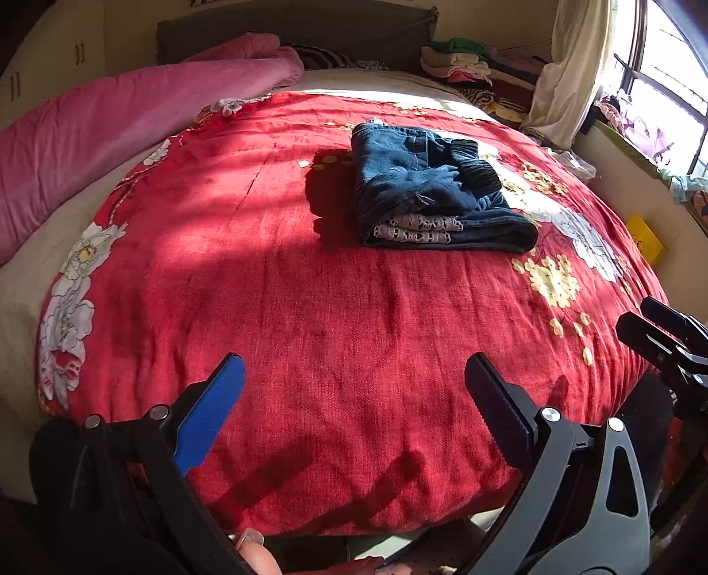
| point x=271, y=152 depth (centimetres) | 31.8 |
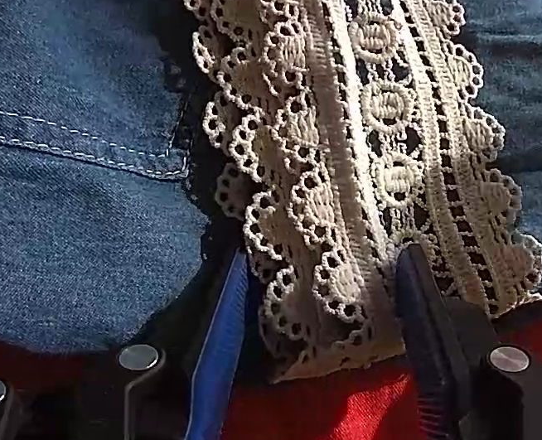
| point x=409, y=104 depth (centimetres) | 12.7 |
